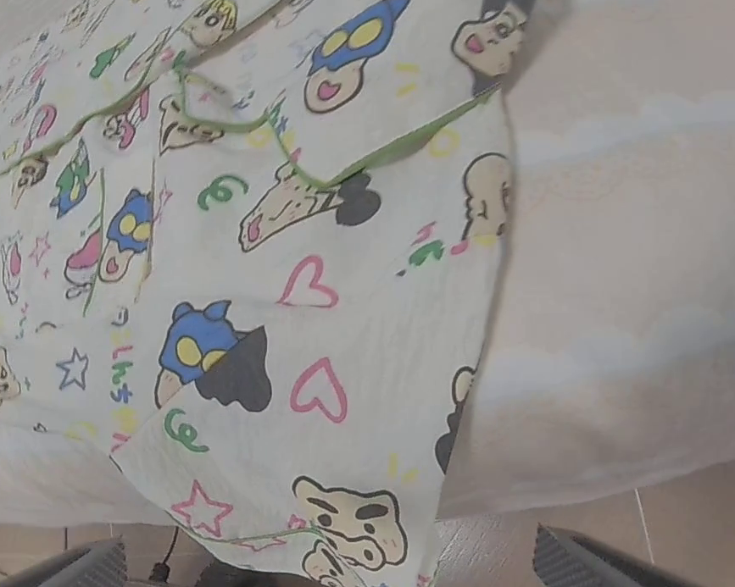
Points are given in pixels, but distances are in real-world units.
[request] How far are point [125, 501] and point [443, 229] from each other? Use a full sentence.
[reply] The estimated distance from point [443, 229] to point [125, 501] is 22.2 cm.
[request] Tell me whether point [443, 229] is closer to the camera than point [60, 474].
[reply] yes
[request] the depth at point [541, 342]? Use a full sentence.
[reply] The distance between the lens and point [541, 342] is 13.7 cm.
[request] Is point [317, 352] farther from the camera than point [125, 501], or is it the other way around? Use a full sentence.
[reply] Of point [317, 352] and point [125, 501], the more distant from the viewpoint is point [125, 501].
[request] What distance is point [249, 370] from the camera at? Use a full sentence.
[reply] Point [249, 370] lies at roughly 15.1 cm from the camera.
